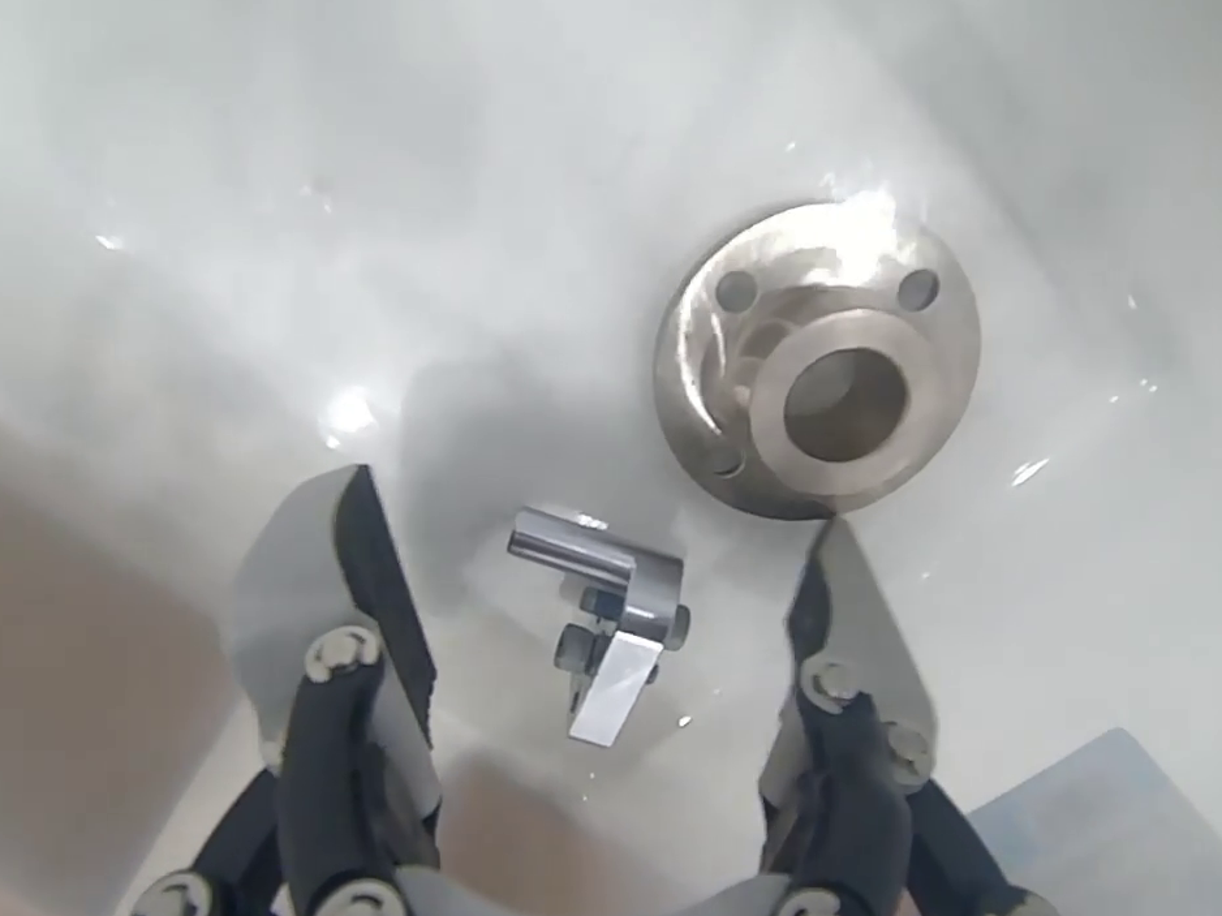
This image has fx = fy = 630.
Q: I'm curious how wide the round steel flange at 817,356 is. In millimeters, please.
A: ~58 millimeters
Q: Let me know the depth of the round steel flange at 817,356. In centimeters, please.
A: ~10.7 centimeters
